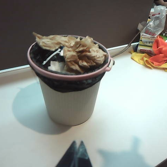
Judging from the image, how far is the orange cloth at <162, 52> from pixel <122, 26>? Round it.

29 centimeters

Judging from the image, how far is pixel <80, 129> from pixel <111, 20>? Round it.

65 centimeters

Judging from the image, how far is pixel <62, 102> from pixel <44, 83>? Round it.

8 centimeters

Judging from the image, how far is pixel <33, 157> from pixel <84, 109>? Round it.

21 centimeters

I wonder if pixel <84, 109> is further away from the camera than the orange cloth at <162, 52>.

no

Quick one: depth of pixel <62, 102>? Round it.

50 centimeters

